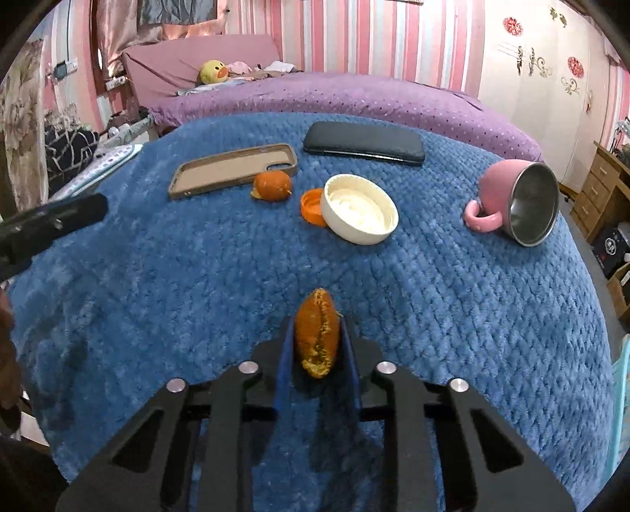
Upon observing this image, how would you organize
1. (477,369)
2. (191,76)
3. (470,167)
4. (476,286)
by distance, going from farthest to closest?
(191,76) → (470,167) → (476,286) → (477,369)

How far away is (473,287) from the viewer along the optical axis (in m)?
0.141

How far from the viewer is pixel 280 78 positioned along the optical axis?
143.8cm

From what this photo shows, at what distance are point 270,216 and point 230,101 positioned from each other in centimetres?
104.9

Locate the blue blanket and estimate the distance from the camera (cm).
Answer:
[453,314], 12.8 cm

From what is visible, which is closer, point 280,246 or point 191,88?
point 280,246

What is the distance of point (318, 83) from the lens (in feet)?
3.302

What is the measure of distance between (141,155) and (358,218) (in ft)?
1.290

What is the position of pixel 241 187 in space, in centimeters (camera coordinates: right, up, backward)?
(-7.5, 7.2, -22.9)

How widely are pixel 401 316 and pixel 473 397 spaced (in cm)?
7.6

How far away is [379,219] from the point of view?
164 millimetres

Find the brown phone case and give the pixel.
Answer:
[232,169]

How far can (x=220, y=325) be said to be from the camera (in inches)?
5.03

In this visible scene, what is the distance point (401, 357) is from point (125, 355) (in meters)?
0.162

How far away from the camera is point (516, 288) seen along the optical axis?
136 millimetres

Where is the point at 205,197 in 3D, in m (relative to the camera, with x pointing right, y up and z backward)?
(-0.111, 0.061, -0.220)

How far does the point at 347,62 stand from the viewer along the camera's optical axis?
2008mm

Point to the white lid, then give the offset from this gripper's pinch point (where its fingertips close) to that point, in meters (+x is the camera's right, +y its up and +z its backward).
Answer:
(359, 214), offset (0.028, 0.067, -0.032)

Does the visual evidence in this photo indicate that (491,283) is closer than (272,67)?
Yes

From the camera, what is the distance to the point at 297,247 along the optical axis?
169mm
